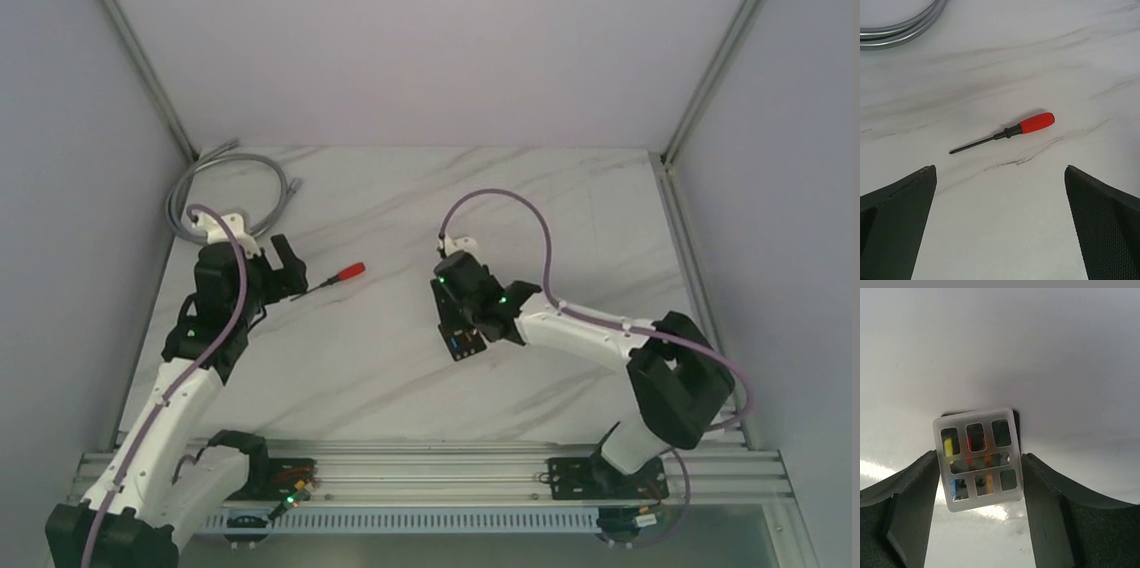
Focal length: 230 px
From where the picture was taken, the point at x=1019, y=494 is about 16 cm away.
Comparing the point at x=965, y=491 with the point at x=1121, y=307, the nearer to the camera is the point at x=965, y=491.
The depth of the point at x=948, y=298 is 19 cm.
The estimated depth of the point at x=1118, y=399 from the camera is 21 cm.
